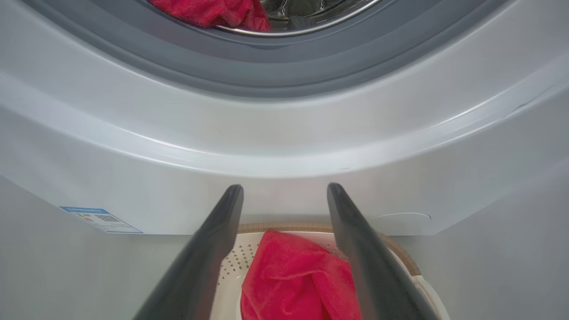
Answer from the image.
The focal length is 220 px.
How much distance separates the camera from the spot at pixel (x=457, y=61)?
5.3 inches.
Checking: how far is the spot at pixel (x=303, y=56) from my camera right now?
6.7 inches.
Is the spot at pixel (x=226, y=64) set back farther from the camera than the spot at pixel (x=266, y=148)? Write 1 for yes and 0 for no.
0
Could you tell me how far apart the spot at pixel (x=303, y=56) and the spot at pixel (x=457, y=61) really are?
4.1 inches.
